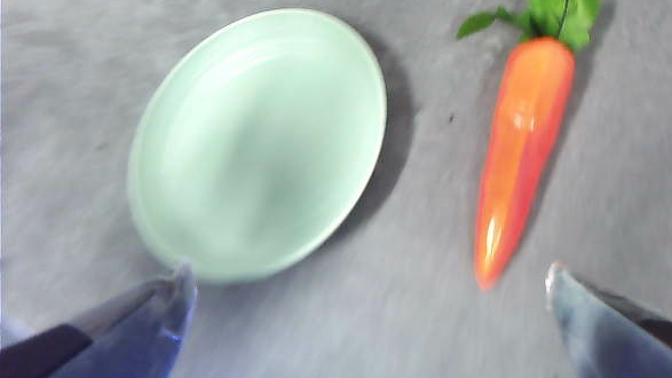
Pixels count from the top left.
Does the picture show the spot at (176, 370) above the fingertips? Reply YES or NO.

NO

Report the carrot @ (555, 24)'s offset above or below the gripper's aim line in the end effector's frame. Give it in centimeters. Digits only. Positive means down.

-4.7

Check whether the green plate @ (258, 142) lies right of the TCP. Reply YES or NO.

NO

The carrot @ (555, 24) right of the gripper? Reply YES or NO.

YES

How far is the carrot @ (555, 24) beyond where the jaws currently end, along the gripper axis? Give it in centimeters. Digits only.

19.9

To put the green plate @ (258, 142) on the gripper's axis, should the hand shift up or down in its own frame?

down

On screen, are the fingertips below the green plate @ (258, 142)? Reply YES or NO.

YES

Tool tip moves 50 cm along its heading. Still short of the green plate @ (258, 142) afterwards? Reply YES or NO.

NO

